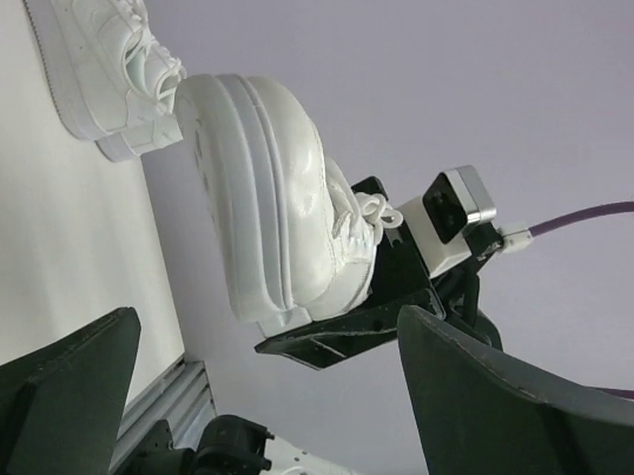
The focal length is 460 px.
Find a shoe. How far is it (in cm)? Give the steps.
Position in the image: (113, 80)
Edges: (43, 62), (148, 31)
Apparent size = sqrt((148 - 43)^2 + (62 - 31)^2) = 109 px
Physical size: about 12.3 cm
Depth = focal length * physical size / apparent size = 460 * 12.3 / 109 = 51.9 cm
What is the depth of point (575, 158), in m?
0.71
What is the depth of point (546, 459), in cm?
6.9
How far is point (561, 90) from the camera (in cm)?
70.2
